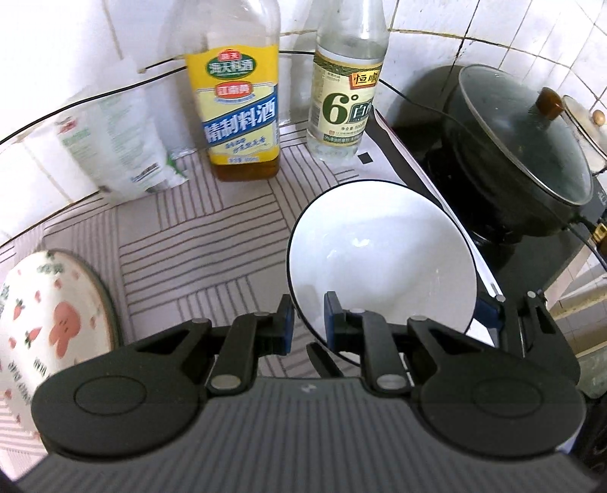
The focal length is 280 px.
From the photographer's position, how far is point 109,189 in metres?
0.243

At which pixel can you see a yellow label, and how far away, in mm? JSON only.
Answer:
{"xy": [239, 114], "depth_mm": 224}

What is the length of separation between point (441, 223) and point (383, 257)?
1.74 inches

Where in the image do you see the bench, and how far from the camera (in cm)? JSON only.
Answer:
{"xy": [197, 243], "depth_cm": 27.4}

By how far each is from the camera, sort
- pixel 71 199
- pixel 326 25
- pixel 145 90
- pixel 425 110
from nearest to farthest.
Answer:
pixel 326 25, pixel 145 90, pixel 71 199, pixel 425 110

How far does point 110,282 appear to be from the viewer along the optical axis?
246 millimetres

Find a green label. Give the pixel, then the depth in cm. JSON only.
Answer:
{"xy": [347, 102], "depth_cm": 24.7}

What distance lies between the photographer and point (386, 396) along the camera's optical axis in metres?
0.056

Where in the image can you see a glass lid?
(524, 152)

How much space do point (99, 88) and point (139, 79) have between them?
0.040 meters

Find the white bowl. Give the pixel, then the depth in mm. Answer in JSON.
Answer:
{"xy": [383, 258], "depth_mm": 182}

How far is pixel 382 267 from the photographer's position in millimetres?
181

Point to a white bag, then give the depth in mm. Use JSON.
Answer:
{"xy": [114, 148], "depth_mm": 216}

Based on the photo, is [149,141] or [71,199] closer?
[149,141]

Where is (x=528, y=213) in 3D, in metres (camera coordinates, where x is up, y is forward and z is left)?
(0.026, 0.266, -0.270)

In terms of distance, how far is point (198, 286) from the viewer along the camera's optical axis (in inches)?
10.01

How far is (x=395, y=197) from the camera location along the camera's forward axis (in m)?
0.177

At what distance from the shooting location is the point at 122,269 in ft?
0.833

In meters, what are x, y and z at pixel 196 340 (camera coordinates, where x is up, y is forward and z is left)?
(-0.032, 0.078, 0.034)

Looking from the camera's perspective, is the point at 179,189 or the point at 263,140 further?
the point at 179,189

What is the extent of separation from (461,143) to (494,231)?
13.1 centimetres

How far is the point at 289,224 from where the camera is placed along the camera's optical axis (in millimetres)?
292

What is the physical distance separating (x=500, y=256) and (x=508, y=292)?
0.055m
